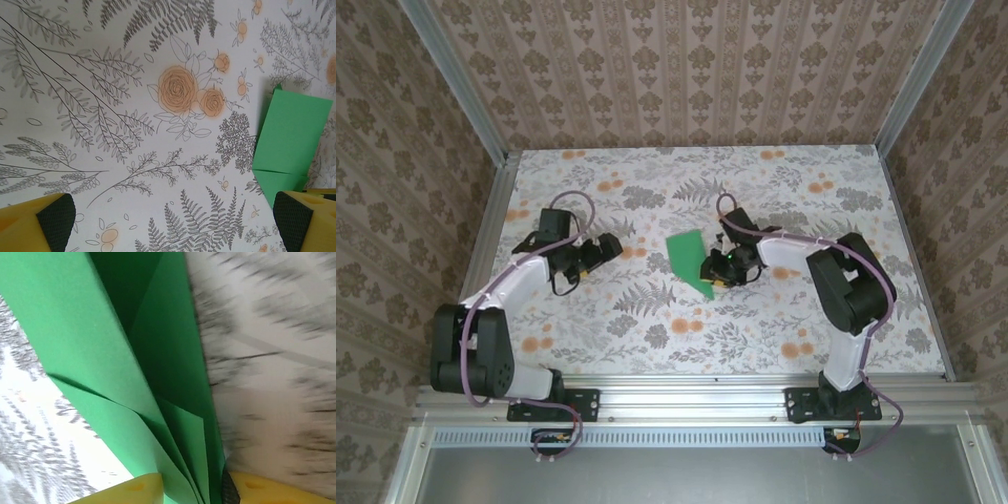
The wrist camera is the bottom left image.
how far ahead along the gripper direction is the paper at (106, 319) 0.2 in
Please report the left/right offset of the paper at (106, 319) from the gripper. left 1.0 in
